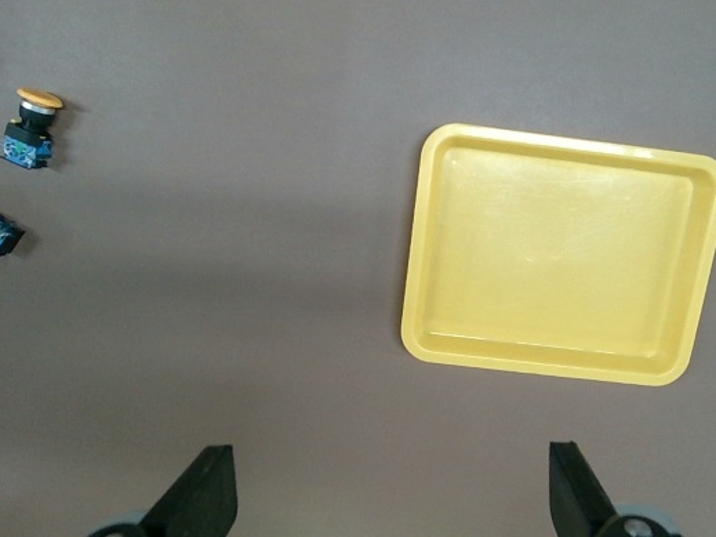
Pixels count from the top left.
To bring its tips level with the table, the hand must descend 0.446 metres.
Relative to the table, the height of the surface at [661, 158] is 0.019 metres.
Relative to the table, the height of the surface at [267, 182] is 0.000 metres.
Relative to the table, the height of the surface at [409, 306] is 0.021 metres.
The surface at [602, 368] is 0.022 metres above the table.
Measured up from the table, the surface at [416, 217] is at 0.018 metres.
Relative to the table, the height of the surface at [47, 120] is 0.020 metres.
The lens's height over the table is 0.595 metres.
